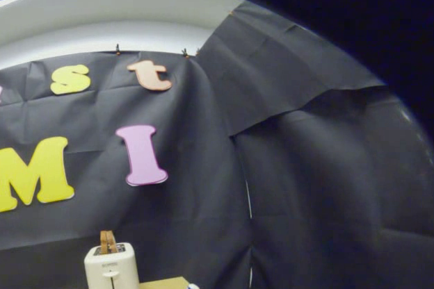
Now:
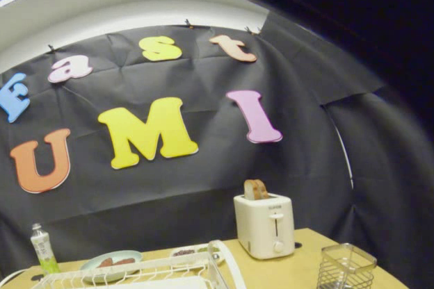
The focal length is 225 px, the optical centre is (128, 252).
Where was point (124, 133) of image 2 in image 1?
[7, 175]
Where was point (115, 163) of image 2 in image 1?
out of view
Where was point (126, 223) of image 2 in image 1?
out of view
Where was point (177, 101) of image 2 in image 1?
[63, 141]
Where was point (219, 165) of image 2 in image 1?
[92, 211]
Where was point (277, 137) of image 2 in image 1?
[161, 177]
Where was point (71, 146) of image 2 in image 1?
out of view
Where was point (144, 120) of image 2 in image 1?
[27, 162]
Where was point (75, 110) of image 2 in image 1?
out of view
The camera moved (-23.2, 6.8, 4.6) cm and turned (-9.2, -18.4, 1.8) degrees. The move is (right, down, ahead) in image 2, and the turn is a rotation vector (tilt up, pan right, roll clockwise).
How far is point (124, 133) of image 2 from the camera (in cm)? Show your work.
In image 1: (7, 175)
Lens distortion: too large to triangulate
Depth by eye ≈ 76.7 cm
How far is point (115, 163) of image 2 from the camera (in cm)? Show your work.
In image 1: out of view, so can't triangulate
Depth by eye ≈ 81.0 cm
